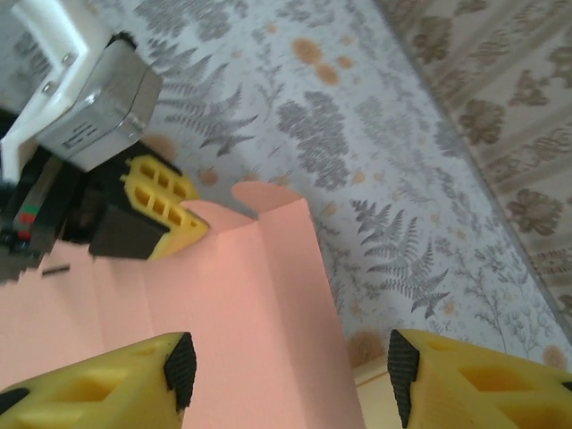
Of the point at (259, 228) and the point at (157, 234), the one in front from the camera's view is the point at (157, 234).
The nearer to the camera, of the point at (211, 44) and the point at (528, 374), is the point at (528, 374).
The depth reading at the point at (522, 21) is sixteen inches.
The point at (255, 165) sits fifteen inches from the camera.
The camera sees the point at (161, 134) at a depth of fourteen inches.
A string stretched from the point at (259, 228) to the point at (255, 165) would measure six inches.
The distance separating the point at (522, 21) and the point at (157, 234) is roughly eighteen inches.
